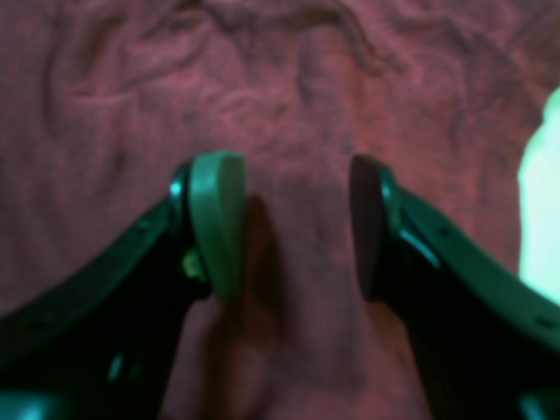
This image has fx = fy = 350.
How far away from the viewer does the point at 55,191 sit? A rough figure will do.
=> It's 5 inches away.
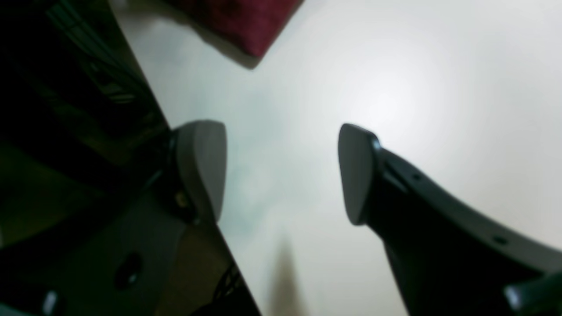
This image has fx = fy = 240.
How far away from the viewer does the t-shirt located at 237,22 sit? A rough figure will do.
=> It's 9 inches away.
